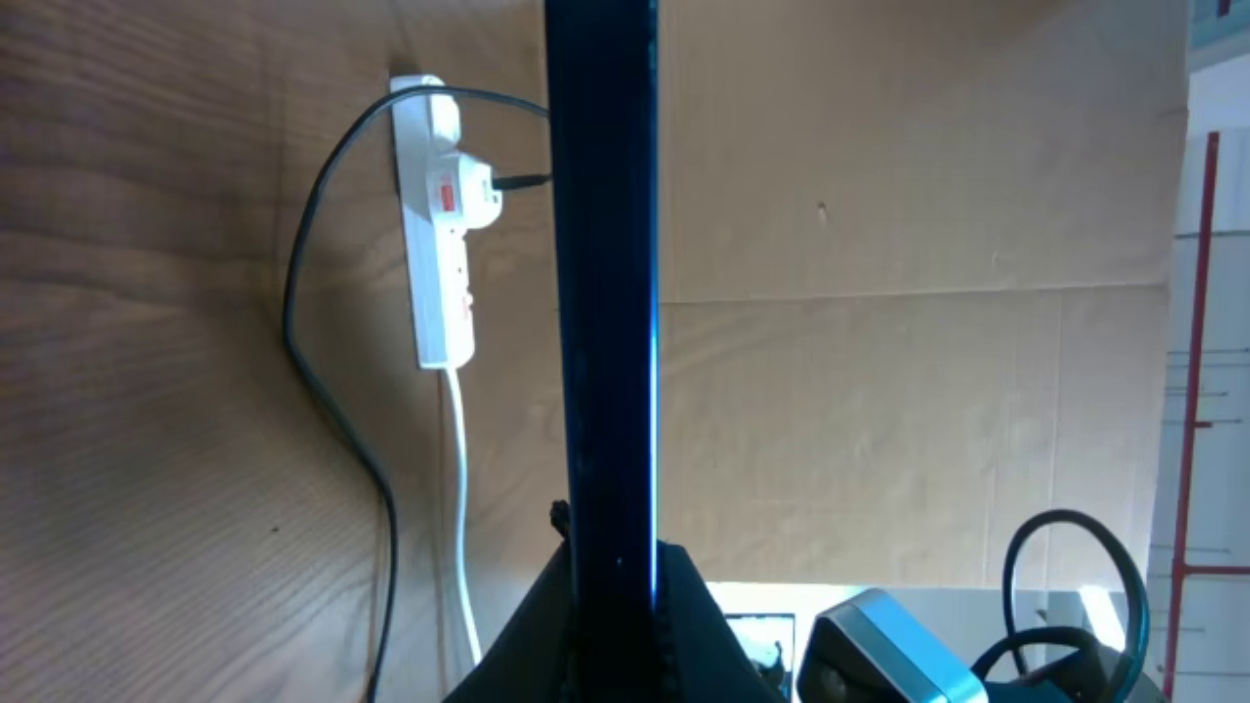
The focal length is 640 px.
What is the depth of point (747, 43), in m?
0.82
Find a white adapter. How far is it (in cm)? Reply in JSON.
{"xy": [450, 196], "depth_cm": 42.8}
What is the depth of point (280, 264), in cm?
31.7
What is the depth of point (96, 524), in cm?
21.6
